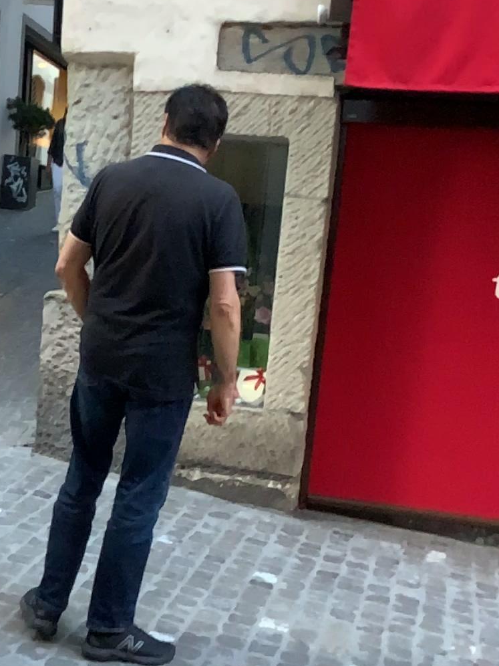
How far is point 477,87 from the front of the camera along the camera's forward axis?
405cm

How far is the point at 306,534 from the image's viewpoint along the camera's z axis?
15.7 ft

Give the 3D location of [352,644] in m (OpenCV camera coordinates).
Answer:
(0.35, 1.06, 3.59)

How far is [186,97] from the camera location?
9.93 feet

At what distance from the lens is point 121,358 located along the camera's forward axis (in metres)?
3.05

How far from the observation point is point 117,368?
3.07 m

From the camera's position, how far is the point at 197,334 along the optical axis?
3033 mm

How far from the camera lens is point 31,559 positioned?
12.8 feet

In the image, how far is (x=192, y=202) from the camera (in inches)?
116

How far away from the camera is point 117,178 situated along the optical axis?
300 cm
